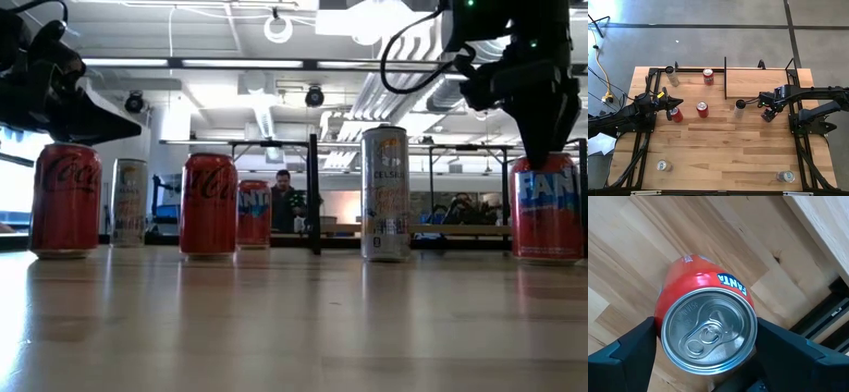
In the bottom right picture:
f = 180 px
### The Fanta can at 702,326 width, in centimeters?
Maybe 5.7 centimeters.

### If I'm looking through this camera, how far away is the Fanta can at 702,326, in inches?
The depth is 3.8 inches.

